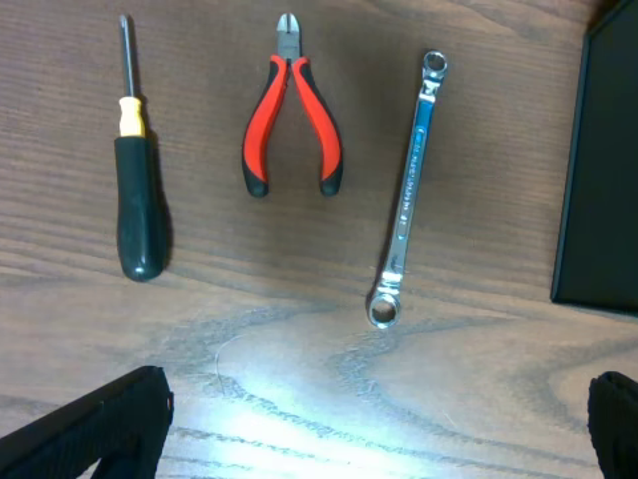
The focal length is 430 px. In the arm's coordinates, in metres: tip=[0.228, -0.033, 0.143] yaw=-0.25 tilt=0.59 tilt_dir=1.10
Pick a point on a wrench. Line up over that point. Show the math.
Wrench: pixel (383, 306)
Where the gripper would land: (340, 329)
Error right in the picture ≈ 0.024 m
Error up in the picture ≈ 0.013 m
Picture right, in the arm's axes = (cos(yaw), sin(yaw)) = (cos(-0.25), sin(-0.25)) = (0.969, -0.247)
Picture up, in the arm's axes = (-sin(yaw), cos(yaw)) = (0.247, 0.969)
Move = error right × picture right + error up × picture up = 0.024 × (0.969, -0.247) + 0.013 × (0.247, 0.969) = (0.026, 0.007) m
Goal = tip + move = (0.228, -0.033) + (0.026, 0.007) = (0.254, -0.026) m
Distance to move = √(0.026² + 0.007²) = 0.027 m
Lined up to begin with (within 0.02 m)? 0.027 ≥ 0.02, so no
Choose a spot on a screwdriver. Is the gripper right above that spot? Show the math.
Screwdriver: pixel (141, 228)
Where the gripper would land: (340, 329)
Error right in the picture ≈ -0.103 m
Error up in the picture ≈ 0.053 m
Picture right, in the arm's axes = (cos(yaw), sin(yaw)) = (cos(-0.25), sin(-0.25)) = (0.969, -0.247)
Picture up, in the arm's axes = (-sin(yaw), cos(yaw)) = (0.247, 0.969)
Move = error right × picture right + error up × picture up = -0.103 × (0.969, -0.247) + 0.053 × (0.247, 0.969) = (-0.087, 0.077) m
Goal = tip + move = (0.228, -0.033) + (-0.087, 0.077) = (0.141, 0.044) m
Distance to move = √((-0.087)² + 0.077²) = 0.116 m
Lined up (within 0.02 m)? 0.116 ≥ 0.02, so no
